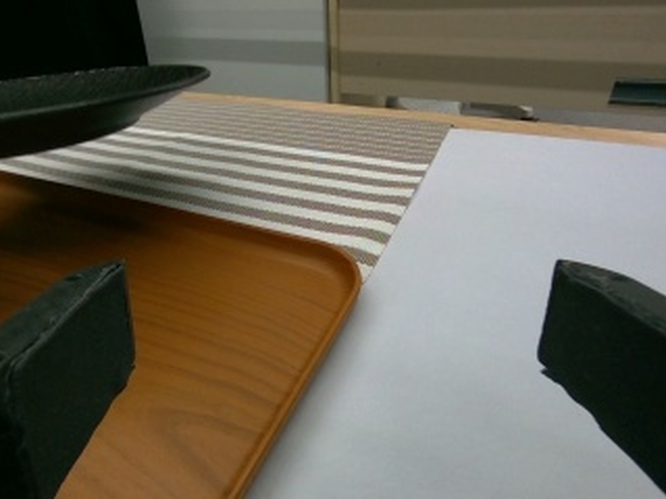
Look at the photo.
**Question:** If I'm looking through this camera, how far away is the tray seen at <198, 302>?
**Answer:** 0.221 m.

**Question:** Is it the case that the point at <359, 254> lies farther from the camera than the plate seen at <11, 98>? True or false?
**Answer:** False.

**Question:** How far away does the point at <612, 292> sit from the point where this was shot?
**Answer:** 0.083 m.

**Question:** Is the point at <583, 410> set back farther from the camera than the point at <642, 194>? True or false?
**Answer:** False.

